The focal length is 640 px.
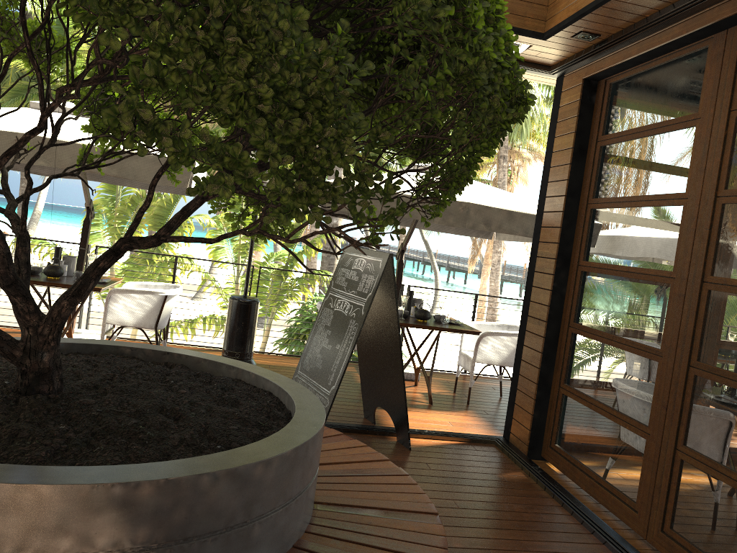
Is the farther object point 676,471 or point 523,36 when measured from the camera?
point 523,36

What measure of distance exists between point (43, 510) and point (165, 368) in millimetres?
1348

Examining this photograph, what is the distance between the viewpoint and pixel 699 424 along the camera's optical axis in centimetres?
327

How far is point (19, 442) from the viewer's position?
5.46 ft

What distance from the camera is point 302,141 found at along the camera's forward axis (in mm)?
1139

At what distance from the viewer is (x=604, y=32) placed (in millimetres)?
4068

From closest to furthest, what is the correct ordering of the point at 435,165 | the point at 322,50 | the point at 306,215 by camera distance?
1. the point at 322,50
2. the point at 435,165
3. the point at 306,215

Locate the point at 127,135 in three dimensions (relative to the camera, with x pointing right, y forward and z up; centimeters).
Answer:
(-114, 301, 61)

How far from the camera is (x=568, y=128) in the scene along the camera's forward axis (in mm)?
4763

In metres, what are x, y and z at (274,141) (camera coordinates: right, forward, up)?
(-0.18, 1.21, 0.23)

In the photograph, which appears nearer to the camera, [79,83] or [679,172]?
[79,83]

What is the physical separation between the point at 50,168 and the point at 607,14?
5722 mm

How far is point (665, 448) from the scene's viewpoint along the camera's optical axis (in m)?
3.46

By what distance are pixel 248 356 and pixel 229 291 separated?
309 inches

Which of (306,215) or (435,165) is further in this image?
(306,215)

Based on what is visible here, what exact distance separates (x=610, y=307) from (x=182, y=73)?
3.71 meters

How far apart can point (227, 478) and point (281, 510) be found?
0.90 feet

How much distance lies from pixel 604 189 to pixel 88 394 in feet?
11.9

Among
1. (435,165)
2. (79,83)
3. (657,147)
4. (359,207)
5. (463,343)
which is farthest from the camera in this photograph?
(463,343)

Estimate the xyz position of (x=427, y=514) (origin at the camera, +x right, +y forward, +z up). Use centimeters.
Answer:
(21, 229, -90)

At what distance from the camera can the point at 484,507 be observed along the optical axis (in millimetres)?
3745

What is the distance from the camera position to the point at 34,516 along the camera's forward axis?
1.38 m

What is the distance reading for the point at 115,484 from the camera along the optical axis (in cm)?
144
